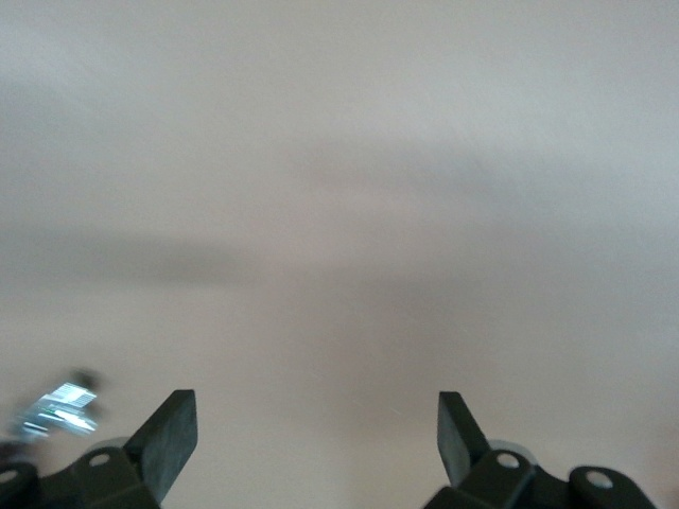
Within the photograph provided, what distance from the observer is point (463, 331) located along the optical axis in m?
0.36

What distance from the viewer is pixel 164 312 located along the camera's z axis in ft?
0.99

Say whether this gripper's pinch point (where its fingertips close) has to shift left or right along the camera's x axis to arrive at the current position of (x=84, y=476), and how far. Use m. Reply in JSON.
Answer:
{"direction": "left", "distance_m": 0.052}

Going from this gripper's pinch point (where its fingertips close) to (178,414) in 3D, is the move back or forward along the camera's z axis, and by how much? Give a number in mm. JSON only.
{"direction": "back", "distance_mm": 29}

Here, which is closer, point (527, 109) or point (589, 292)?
point (527, 109)

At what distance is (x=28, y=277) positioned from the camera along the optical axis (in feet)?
0.90

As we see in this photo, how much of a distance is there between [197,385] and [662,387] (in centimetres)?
46.6

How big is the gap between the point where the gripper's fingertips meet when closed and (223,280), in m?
0.16

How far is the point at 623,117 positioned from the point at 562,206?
8.0 centimetres

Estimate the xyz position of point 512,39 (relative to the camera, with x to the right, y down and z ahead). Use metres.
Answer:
(0.119, -0.153, 0.284)

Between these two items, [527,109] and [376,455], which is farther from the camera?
[376,455]

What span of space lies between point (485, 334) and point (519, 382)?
71 millimetres

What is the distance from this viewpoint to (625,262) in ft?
1.20

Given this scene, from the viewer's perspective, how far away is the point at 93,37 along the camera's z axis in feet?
0.78

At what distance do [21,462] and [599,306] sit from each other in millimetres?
500

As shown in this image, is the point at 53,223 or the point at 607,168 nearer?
the point at 53,223

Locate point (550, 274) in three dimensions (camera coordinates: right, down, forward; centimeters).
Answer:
(18.0, 1.3, 35.5)

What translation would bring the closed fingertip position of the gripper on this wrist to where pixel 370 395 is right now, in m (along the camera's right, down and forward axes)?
(0.035, 0.057, 0.196)

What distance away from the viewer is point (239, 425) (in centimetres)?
34.4

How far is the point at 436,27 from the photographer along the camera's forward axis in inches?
10.72

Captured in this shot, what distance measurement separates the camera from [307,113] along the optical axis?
275 mm

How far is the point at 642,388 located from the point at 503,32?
1.259 ft

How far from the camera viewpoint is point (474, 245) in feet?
1.09

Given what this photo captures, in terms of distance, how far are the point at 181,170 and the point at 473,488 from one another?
251mm

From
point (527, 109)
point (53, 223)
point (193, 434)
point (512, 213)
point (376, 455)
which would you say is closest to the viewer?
point (193, 434)

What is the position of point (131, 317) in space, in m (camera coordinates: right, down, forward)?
(-0.154, 0.043, 0.297)

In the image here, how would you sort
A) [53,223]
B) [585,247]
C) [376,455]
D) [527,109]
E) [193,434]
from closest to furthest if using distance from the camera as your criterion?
[193,434] → [53,223] → [527,109] → [585,247] → [376,455]
